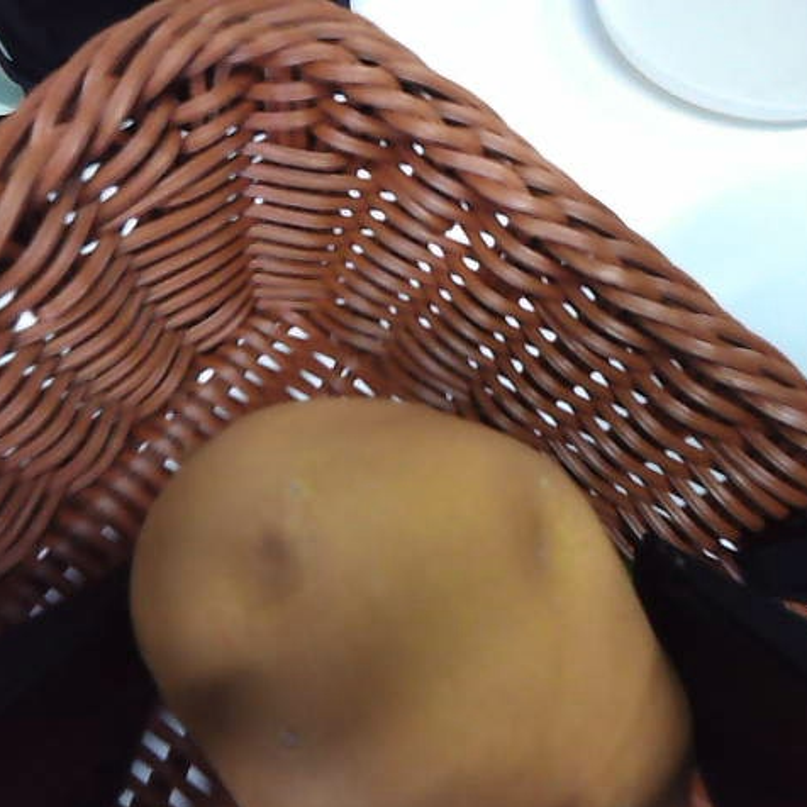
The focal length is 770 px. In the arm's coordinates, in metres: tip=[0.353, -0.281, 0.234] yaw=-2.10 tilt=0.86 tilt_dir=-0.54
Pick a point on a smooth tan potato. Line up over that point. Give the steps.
Smooth tan potato: at (406, 617)
Where the gripper would land: (411, 563)
Error right in the picture ≈ -0.001 m
Error up in the picture ≈ -0.022 m
Picture right, in the arm's axes = (cos(yaw), sin(yaw)) = (cos(-2.10), sin(-2.10)) = (-0.505, -0.863)
Picture up, in the arm's axes = (-sin(yaw), cos(yaw)) = (0.863, -0.505)
Move = error right × picture right + error up × picture up = -0.001 × (-0.505, -0.863) + (-0.022) × (0.863, -0.505) = (-0.018, 0.012) m
Target = tip + move = (0.353, -0.281) + (-0.018, 0.012) = (0.335, -0.269) m
Length of the move = √((-0.018)² + 0.012²) = 0.022 m
Already lined up (within 0.02 m)? 0.022 ≥ 0.02, so no
